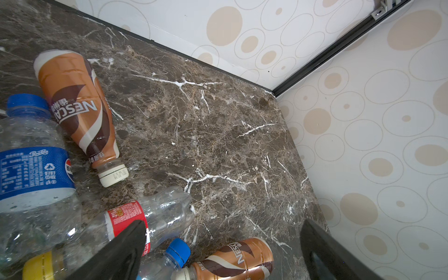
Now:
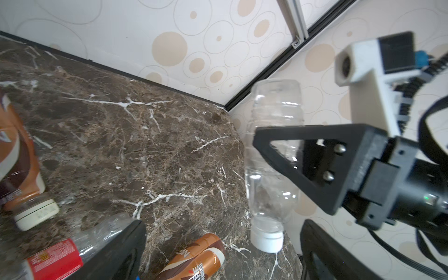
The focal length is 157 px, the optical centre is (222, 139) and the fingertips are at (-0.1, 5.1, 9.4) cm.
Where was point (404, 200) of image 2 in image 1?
out of view
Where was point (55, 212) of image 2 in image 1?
[126, 176]
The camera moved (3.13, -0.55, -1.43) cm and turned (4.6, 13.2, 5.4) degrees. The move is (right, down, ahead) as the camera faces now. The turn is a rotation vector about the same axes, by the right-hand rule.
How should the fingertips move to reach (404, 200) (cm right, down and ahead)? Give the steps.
Match in image 1: out of view, so can't triangulate
Depth by eye ≈ 11.8 cm
Right of the camera ≈ 13.8 cm
Down from the camera ≈ 4.2 cm
Offset = (right, down, depth) − fingertips = (13.8, 4.2, 11.8) − (-0.1, 5.1, 9.4) = (13.9, -0.9, 2.4) cm
Would closing now pinch that exact spot? no
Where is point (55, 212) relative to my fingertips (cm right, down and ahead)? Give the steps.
Match in image 1: (126, 176)
Lens distortion: small
Corrected for the turn = (126, 176) rotated by (-4.6, -13.2, -5.4) degrees = (69, 212)
Parallax in x = 69 − 55 = 14 px
Pixels from centre = 69 − 222 = -153 px
Depth = (focal length × move right − pixels from centre × move ahead) ÷ parallax = (157 × 3.13 − (-153) × (-1.43)) ÷ 14 = (491.41 − 218.79) ÷ 14 = 272.62 ÷ 14 = 19.5 cm
Right of the camera ≈ -20.9 cm
Down from the camera ≈ 8.5 cm
Offset = (right, down, depth) − fingertips = (-20.9, 8.5, 19.5) − (-0.1, 5.1, 9.4) = (-20.8, 3.4, 10.1) cm
Would closing now pinch that exact spot? no
